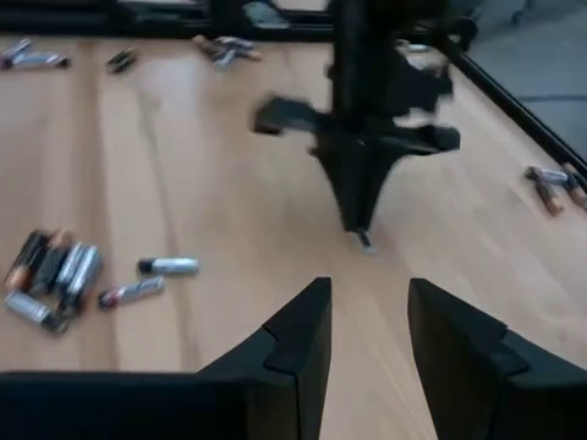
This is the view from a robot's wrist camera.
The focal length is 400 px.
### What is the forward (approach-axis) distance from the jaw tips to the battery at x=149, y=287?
15.7 cm.

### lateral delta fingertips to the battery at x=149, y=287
Left 14.6 cm.

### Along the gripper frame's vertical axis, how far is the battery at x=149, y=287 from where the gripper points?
Down 9.1 cm.

